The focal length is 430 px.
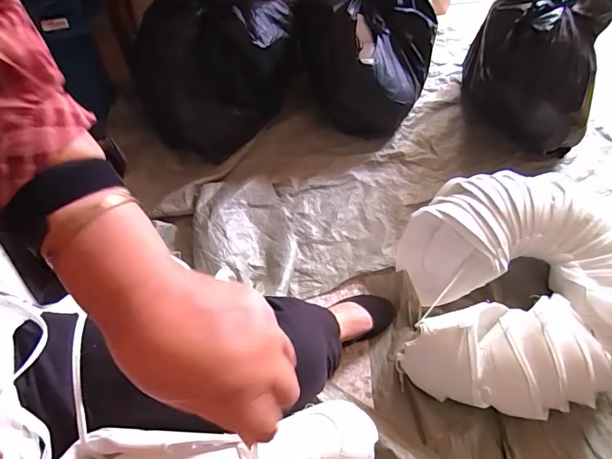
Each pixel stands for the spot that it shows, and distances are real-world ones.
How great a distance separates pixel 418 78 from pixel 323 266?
0.58m

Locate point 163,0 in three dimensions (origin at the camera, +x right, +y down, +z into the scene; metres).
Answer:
(-0.301, -0.479, 0.903)

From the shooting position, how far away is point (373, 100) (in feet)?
3.42

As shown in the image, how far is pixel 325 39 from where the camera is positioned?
1.00 m

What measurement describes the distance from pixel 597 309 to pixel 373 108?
2.062 ft

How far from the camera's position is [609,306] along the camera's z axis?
789 millimetres

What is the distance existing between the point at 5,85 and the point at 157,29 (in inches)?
32.74

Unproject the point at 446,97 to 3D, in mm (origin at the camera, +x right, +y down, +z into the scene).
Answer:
(415, -390, 1305)

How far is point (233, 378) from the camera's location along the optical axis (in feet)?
0.73

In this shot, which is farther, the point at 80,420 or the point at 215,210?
the point at 215,210

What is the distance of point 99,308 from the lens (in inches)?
9.05

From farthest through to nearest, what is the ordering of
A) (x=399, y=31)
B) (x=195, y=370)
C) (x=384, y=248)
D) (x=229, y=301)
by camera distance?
1. (x=399, y=31)
2. (x=384, y=248)
3. (x=229, y=301)
4. (x=195, y=370)

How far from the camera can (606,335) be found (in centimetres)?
79.5

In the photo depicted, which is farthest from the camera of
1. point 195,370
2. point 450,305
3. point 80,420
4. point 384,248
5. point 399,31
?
point 399,31

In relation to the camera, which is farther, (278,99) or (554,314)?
(278,99)

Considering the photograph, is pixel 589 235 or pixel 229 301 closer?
pixel 229 301

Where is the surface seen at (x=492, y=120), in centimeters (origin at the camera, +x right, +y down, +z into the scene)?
(49.5, -28.8, 117.0)

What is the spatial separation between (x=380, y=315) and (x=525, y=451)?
33.9 centimetres

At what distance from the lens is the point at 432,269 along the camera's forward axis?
90.2 centimetres

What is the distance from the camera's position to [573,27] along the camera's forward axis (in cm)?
105.1

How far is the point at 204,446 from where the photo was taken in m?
0.29

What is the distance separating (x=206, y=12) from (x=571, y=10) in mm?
849
